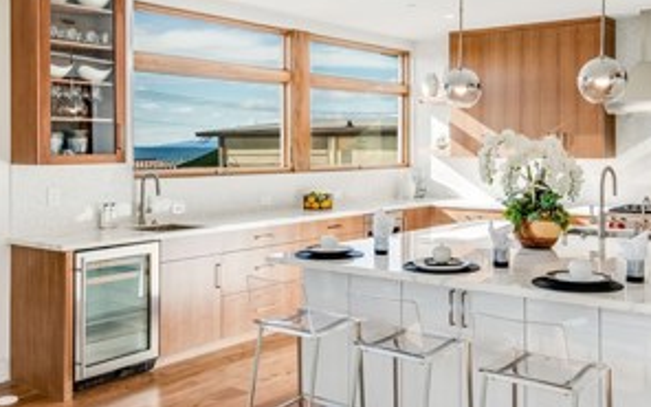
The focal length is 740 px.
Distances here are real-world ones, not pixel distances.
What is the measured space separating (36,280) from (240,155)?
7.24ft

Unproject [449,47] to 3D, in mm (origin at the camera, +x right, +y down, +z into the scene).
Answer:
(1326, -1657, 7708)

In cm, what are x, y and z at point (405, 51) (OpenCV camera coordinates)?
(90, -168, 807)

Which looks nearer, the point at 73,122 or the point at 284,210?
the point at 73,122

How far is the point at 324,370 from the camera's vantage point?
4012 millimetres

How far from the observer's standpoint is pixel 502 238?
11.3 feet

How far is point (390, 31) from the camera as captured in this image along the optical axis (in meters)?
7.49

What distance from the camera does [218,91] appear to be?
6.18 m

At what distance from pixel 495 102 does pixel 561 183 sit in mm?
3648

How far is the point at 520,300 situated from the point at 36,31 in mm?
3278

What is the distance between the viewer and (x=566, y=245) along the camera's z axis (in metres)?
4.09

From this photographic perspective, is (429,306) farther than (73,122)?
No

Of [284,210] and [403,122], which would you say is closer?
[284,210]

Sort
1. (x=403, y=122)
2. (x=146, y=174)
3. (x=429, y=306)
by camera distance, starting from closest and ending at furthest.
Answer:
(x=429, y=306) → (x=146, y=174) → (x=403, y=122)

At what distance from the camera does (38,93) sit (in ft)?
15.0

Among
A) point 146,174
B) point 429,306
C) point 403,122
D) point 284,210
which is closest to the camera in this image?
point 429,306

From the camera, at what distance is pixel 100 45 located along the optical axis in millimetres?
4956

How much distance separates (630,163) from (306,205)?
2.97 meters

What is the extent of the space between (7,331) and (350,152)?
3.79 meters

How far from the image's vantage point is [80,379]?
4.55 metres

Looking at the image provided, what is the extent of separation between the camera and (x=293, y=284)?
19.8 feet

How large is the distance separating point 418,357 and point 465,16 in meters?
4.38

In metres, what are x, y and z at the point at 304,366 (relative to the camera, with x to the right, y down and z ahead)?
(-0.11, 0.90, 4.18)
